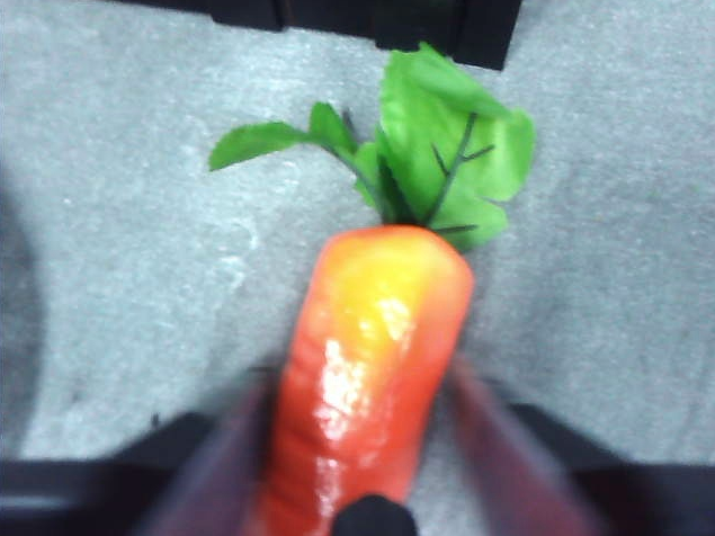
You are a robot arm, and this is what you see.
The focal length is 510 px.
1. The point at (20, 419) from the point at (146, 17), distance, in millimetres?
Straight line: 135 millimetres.
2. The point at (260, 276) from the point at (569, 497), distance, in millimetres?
Straight line: 103 millimetres.
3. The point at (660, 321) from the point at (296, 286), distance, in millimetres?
Straight line: 102 millimetres.
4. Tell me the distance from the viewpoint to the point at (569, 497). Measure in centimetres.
Looks like 7.0 centimetres.
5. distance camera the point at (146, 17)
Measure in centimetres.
I'd estimate 17.6 centimetres.
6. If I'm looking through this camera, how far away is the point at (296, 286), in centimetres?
It's about 14.9 centimetres away.
